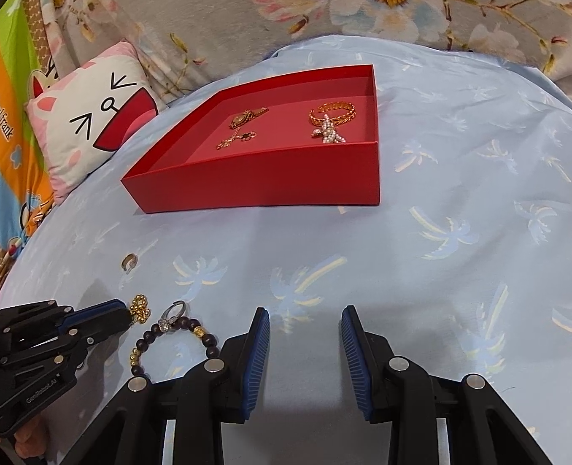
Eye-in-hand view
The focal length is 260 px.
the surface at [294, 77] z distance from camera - 33.3 centimetres.
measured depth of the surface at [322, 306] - 13.5 centimetres.
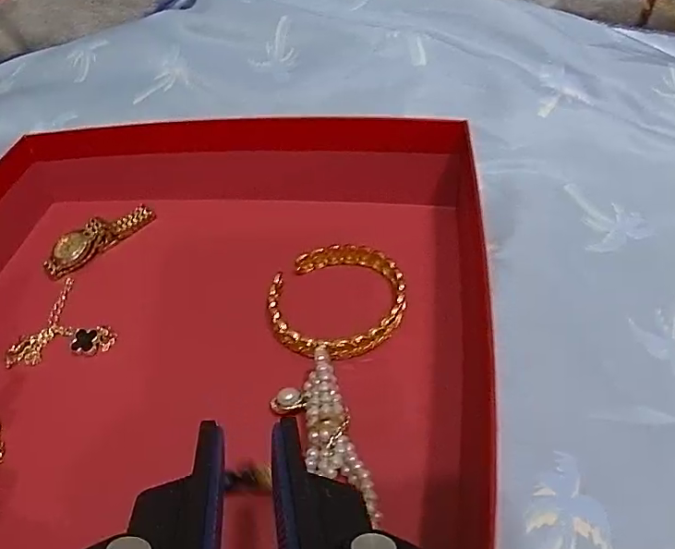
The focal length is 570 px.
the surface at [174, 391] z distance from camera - 21.1 centimetres.
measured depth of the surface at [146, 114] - 35.8 centimetres.
